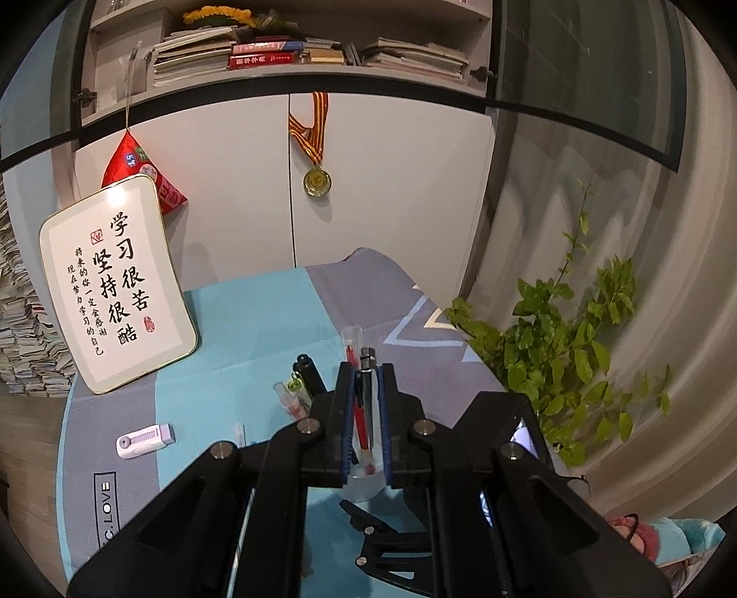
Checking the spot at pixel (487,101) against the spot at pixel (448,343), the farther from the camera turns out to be the spot at pixel (487,101).
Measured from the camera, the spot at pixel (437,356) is three hundred forty-two millimetres away.
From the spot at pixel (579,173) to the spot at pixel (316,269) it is six hundred forty-seven millimetres.
